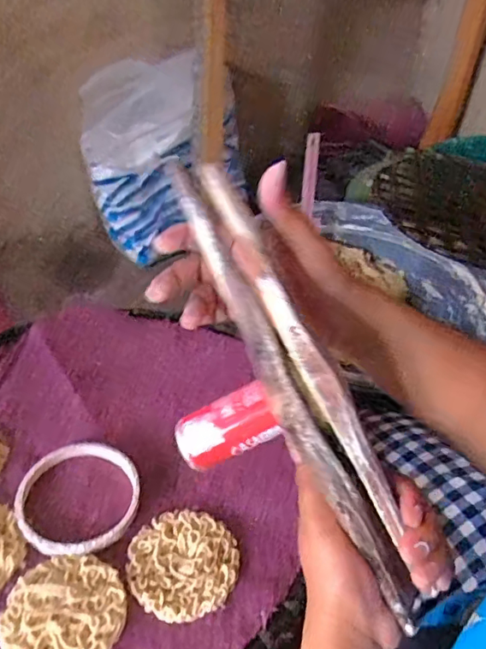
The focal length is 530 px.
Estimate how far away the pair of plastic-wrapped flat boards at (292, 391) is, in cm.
28.7
